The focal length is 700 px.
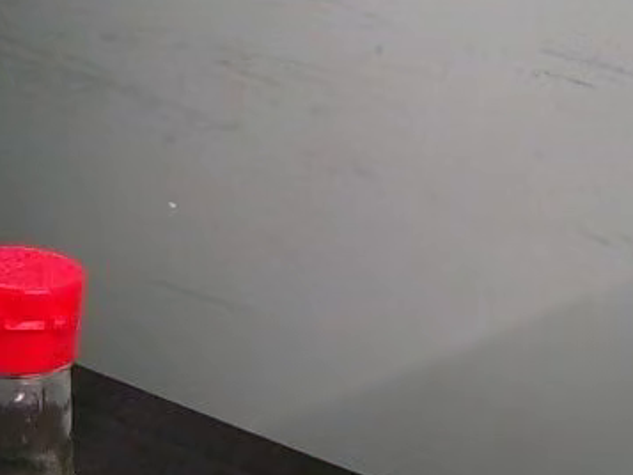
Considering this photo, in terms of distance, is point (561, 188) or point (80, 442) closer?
point (80, 442)

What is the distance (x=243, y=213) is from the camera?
2.459 feet

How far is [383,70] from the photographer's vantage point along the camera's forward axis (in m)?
0.675

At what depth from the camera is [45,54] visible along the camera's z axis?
2.560 ft

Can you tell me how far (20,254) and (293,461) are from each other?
28.0 centimetres

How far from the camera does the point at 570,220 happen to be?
65.3 centimetres

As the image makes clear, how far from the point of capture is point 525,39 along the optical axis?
63.4cm

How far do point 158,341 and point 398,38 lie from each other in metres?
0.430

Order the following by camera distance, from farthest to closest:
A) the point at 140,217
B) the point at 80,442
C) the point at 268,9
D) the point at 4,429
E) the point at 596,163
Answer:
the point at 140,217, the point at 268,9, the point at 596,163, the point at 80,442, the point at 4,429

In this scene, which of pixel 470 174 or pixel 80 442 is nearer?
pixel 80 442

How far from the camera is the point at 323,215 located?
72.3 centimetres

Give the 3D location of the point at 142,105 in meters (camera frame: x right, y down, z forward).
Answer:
(-0.184, -0.139, 0.758)

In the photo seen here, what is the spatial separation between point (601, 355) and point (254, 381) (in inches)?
14.71

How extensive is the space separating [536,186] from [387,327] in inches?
8.13

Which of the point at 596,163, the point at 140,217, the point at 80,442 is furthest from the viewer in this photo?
the point at 140,217

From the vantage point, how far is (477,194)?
67.3cm

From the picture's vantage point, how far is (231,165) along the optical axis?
742mm

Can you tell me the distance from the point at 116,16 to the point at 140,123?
110 millimetres

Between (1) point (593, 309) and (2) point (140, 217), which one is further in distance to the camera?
(2) point (140, 217)

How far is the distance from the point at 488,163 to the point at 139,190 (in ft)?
1.238

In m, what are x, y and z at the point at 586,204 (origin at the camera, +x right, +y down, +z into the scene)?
(0.251, -0.030, 0.646)

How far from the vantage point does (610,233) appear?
64.5 cm

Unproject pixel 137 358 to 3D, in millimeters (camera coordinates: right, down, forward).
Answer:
(-213, 145, 829)
